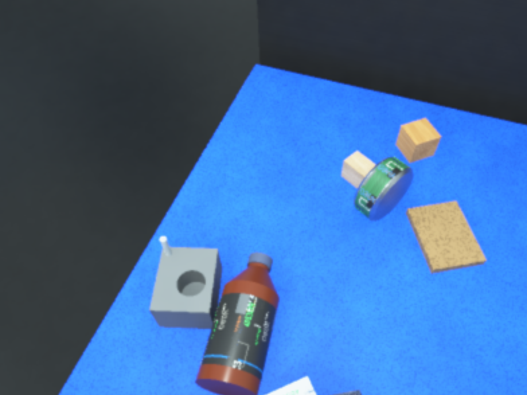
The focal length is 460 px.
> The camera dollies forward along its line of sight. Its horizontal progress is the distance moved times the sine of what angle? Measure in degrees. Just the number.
37
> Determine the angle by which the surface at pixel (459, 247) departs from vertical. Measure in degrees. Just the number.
90
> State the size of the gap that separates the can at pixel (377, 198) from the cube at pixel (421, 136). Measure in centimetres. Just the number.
6
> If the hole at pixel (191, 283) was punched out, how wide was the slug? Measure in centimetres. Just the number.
3
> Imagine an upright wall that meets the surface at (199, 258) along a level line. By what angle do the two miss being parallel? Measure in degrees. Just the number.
90
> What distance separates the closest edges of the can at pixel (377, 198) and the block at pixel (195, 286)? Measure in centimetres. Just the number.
19
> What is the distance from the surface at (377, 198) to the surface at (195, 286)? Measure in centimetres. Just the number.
25
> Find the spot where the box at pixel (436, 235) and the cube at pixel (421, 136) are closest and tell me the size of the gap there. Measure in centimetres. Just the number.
9
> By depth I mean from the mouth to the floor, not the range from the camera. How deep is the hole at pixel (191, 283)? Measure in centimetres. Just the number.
3
